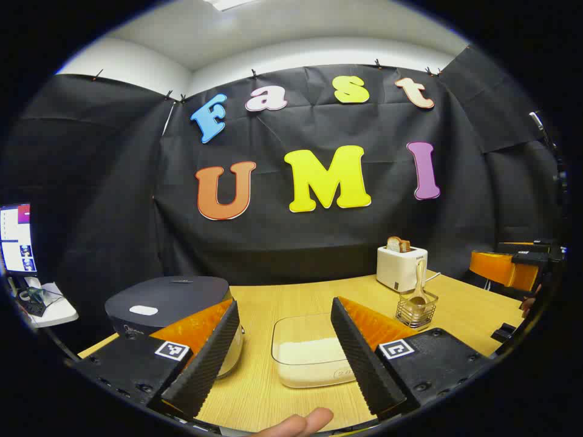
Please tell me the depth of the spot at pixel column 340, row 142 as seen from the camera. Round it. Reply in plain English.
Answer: About 74 cm.
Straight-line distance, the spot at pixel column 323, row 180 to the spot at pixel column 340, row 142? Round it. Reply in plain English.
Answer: About 21 cm.
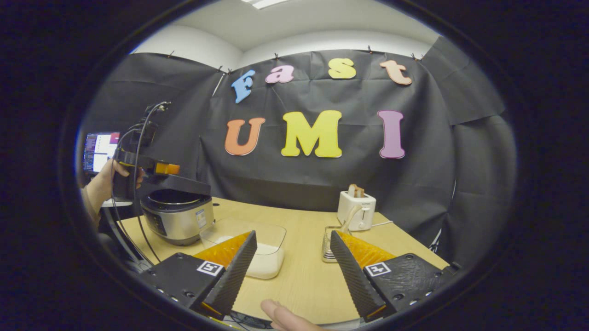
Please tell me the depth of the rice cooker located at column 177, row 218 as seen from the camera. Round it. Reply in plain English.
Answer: About 33 cm.
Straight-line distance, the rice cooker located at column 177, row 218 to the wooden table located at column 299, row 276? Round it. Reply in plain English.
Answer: About 38 cm.
